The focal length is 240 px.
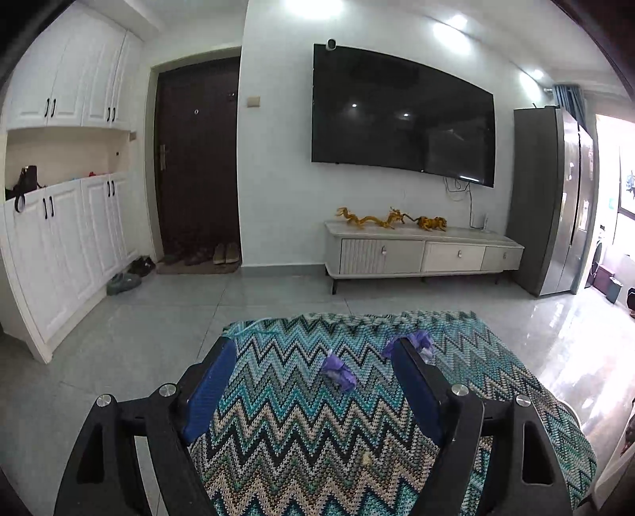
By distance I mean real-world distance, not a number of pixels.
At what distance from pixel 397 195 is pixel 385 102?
0.66 meters

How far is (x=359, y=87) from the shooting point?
118.3 cm

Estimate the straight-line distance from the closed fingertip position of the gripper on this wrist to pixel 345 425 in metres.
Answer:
0.23

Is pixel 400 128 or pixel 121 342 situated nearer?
pixel 121 342

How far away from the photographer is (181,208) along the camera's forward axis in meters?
2.03

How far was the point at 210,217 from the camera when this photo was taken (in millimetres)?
2095

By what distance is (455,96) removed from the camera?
1.21 metres

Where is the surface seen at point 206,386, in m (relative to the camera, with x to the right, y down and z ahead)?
(-0.041, 0.042, 0.081)

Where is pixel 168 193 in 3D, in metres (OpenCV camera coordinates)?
(-1.403, -0.802, 1.954)

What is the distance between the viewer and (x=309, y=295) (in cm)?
152.0

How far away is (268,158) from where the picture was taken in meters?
1.41

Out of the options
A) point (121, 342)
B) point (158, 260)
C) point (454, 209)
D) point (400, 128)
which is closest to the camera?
point (121, 342)

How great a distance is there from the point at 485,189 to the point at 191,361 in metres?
2.41

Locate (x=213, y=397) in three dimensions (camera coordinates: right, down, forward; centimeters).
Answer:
(-4.0, 4.9, 8.4)

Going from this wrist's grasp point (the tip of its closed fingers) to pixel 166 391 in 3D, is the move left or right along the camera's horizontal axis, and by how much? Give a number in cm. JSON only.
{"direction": "left", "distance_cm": 5.4}

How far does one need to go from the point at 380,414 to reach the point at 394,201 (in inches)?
60.94

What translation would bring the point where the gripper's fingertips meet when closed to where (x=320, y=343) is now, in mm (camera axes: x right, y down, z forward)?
(12, 87, 305)

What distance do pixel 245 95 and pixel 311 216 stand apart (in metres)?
0.96

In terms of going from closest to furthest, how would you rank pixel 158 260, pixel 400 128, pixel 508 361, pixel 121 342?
pixel 508 361 → pixel 121 342 → pixel 400 128 → pixel 158 260

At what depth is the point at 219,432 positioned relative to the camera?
25.3 centimetres

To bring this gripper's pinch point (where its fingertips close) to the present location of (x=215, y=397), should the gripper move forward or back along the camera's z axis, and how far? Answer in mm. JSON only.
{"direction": "back", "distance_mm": 45}

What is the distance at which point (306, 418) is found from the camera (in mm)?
289

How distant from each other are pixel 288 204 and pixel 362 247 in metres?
0.56

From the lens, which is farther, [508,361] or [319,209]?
[319,209]

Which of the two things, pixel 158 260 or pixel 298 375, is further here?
pixel 158 260

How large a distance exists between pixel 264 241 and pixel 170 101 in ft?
5.74

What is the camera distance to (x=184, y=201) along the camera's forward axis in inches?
79.05
